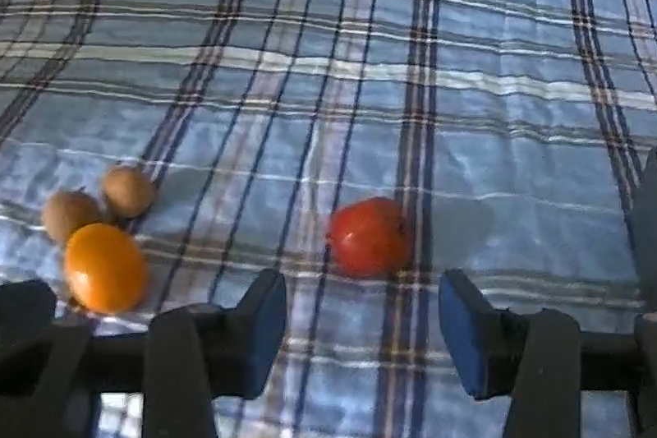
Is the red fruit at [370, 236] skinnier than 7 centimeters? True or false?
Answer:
true
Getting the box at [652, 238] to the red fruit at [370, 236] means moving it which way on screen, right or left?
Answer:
left
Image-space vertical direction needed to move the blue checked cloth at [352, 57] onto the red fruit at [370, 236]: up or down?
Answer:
down
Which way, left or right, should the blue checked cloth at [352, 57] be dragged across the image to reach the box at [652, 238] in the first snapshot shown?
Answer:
right
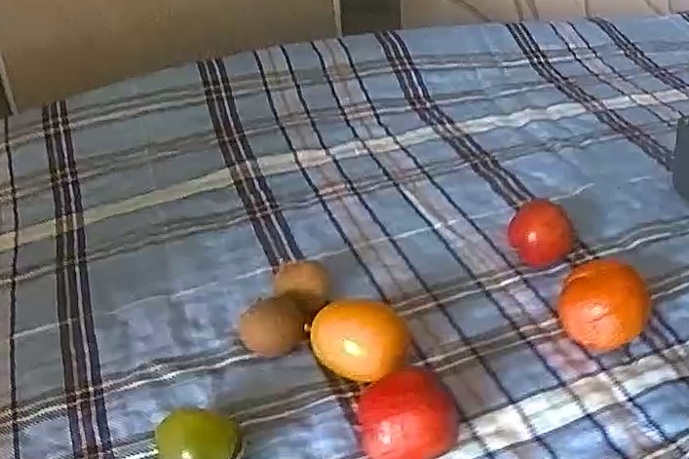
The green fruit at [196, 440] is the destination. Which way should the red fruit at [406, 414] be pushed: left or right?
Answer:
left
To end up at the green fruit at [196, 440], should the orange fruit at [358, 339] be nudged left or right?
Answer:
left
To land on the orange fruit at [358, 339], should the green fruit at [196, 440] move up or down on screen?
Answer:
up
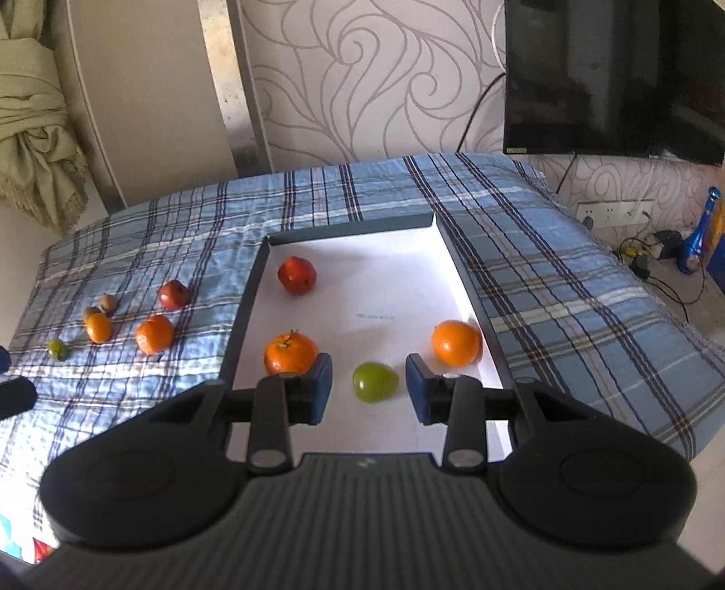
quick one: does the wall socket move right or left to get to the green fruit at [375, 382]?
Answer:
left
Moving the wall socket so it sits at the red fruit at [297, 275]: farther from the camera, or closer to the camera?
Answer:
closer
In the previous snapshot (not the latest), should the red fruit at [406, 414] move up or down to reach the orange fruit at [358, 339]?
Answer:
up
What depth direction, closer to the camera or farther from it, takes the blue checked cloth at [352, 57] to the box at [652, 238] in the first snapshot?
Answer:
closer
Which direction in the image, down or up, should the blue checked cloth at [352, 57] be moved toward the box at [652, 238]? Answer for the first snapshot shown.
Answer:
down
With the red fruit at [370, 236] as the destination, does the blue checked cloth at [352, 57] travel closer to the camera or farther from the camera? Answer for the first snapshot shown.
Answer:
closer
